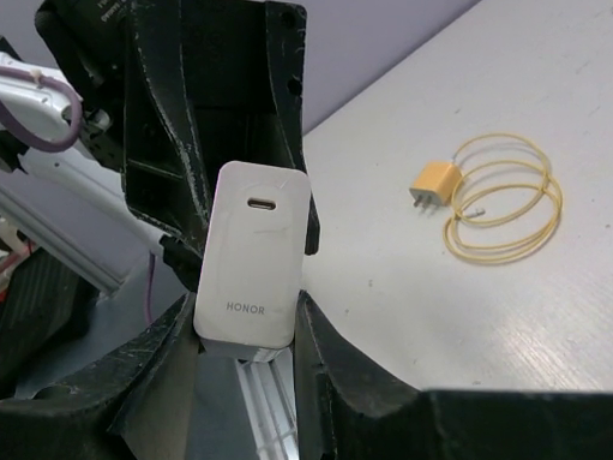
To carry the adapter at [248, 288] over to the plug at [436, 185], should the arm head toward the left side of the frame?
no
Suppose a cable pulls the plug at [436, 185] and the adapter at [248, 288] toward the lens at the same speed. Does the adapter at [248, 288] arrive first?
yes
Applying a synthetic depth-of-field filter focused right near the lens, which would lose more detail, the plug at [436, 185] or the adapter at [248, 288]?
the plug
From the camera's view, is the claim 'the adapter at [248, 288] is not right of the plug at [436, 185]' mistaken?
no
